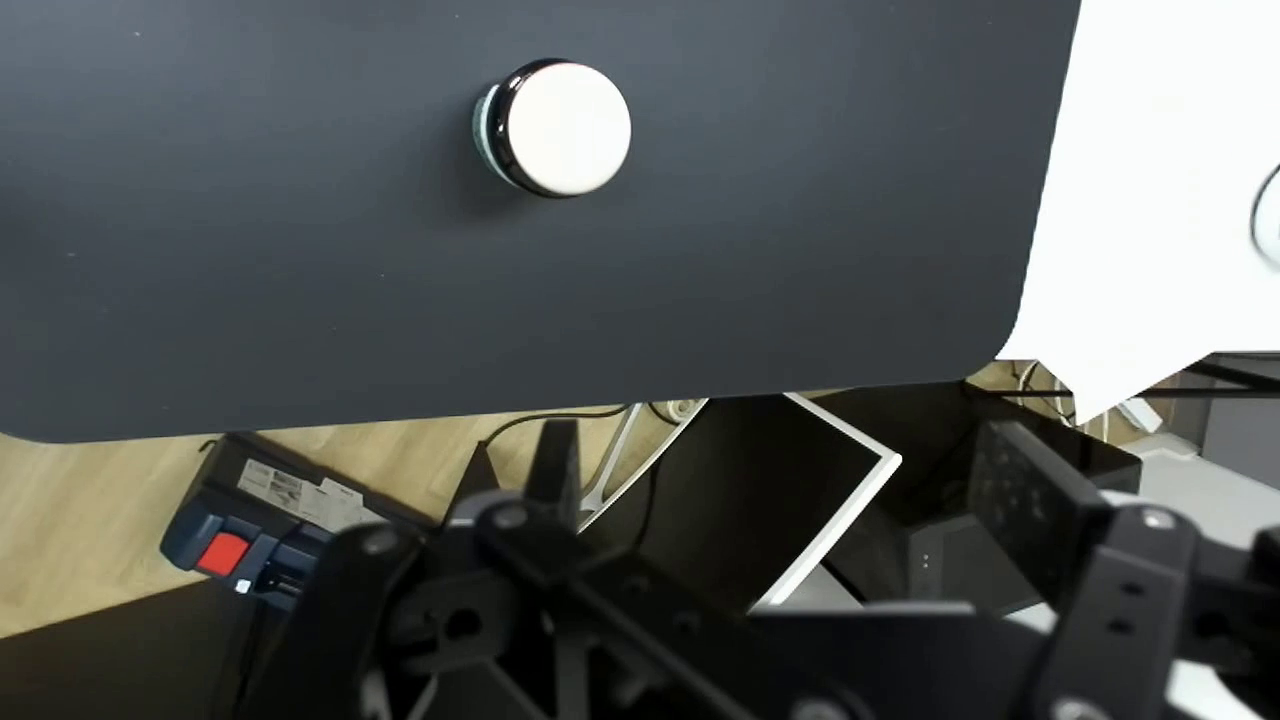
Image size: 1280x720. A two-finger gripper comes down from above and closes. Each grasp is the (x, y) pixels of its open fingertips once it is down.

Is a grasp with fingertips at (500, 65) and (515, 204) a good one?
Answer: Yes

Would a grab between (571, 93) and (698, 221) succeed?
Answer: No

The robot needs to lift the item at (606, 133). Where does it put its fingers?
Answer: [[552, 45], [553, 213]]

